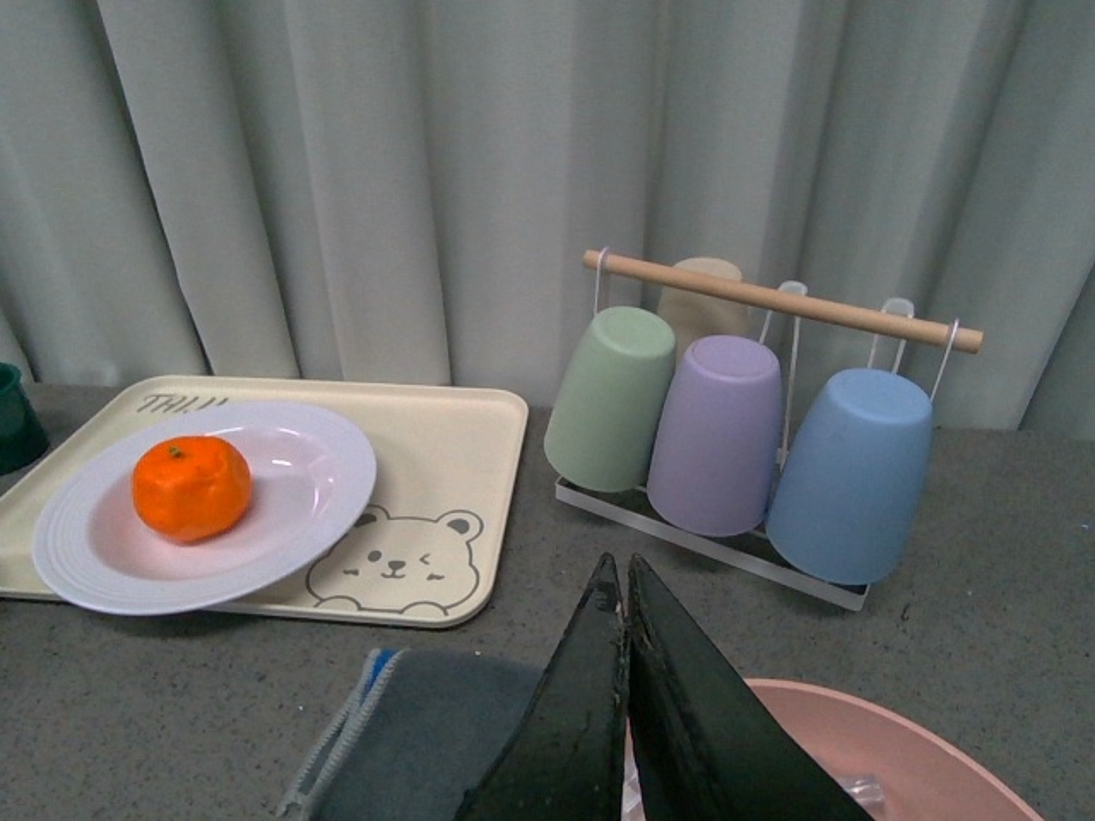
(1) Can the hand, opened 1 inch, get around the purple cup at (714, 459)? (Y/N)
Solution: N
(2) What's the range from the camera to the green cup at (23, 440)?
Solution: 22.3 inches
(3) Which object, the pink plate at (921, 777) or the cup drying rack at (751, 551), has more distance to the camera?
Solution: The cup drying rack
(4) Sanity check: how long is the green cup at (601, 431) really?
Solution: 4.8 inches
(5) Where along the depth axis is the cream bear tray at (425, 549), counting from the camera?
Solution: 18.9 inches
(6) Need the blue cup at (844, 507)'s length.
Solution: 4.7 inches
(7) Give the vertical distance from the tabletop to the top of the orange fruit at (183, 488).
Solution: 2.7 inches
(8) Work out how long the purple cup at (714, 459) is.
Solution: 4.8 inches
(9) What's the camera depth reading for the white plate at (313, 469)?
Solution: 21.3 inches
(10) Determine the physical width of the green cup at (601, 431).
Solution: 2.6 inches
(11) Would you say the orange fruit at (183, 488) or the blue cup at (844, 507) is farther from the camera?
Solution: The orange fruit
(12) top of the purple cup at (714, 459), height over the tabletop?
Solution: 6.4 inches
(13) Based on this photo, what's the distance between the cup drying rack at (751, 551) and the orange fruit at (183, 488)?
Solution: 15.0 inches
